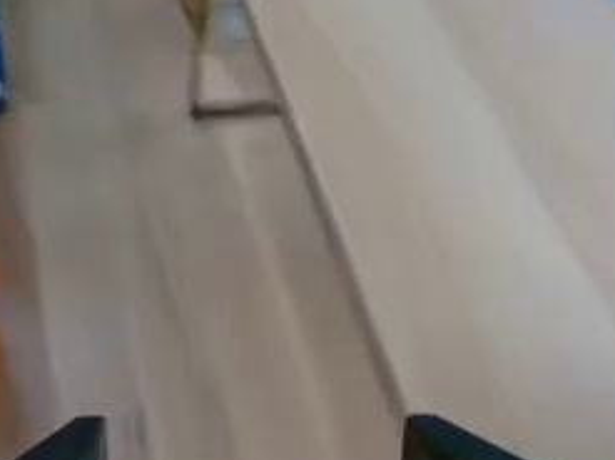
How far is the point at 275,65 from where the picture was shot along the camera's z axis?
1.240ft

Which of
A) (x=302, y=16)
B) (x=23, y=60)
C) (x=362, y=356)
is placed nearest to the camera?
(x=302, y=16)

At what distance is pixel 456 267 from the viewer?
12.53 inches

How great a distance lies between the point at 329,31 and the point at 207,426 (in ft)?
0.678

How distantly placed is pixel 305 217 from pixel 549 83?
175mm

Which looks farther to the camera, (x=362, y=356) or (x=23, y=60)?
(x=23, y=60)

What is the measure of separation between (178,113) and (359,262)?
0.287 meters

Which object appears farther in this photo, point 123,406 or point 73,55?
point 73,55

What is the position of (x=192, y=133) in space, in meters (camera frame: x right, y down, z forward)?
(-0.079, -0.065, 0.550)

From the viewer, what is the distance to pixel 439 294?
30.9 cm

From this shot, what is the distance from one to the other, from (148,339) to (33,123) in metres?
0.187

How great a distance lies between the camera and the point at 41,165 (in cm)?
50.7

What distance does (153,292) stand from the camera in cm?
46.1

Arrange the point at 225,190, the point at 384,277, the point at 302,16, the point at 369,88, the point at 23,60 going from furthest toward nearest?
the point at 23,60 → the point at 225,190 → the point at 302,16 → the point at 369,88 → the point at 384,277

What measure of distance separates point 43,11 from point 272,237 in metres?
0.266

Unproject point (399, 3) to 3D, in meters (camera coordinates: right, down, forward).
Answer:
(0.043, -0.111, 0.423)

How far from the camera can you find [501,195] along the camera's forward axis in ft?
1.143

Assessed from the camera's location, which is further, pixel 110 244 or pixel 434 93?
pixel 110 244

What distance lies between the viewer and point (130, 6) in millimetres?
627

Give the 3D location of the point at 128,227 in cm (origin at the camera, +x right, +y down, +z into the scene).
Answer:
(-11.1, -0.2, 48.8)

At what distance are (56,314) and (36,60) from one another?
0.723 ft

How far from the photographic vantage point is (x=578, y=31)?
43.2 cm

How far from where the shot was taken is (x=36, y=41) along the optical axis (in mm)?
583
